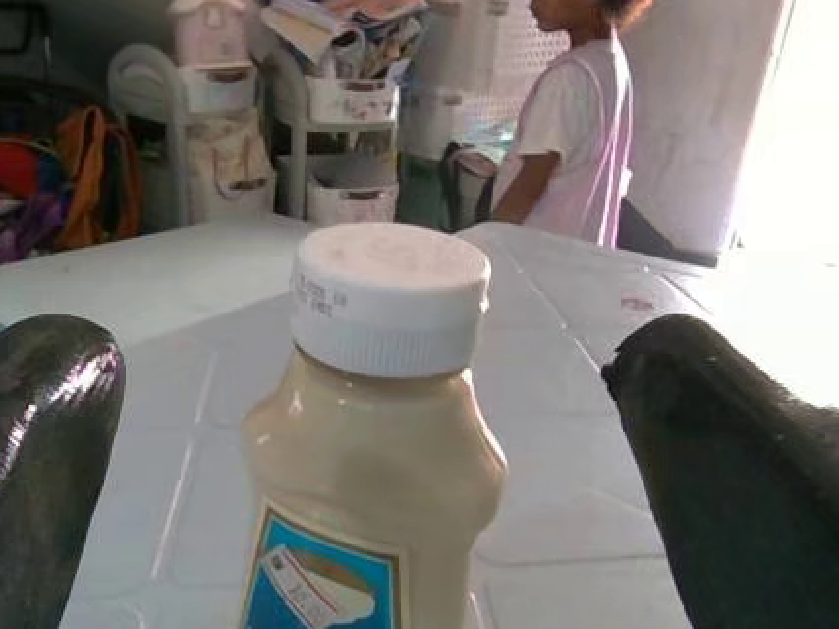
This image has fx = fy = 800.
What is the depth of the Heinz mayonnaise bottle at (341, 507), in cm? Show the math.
Physical size ≈ 5.0 cm
Endpoints: (258, 503), (493, 515)
Size in the image = sqrt((493 - 258)^2 + (515 - 503)^2) = 235 px
Depth = focal length * physical size / size in the image = 800 * 5.0 / 235 = 17.0 cm
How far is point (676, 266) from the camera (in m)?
0.627
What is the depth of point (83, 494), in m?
0.088
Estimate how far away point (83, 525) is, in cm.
8.9
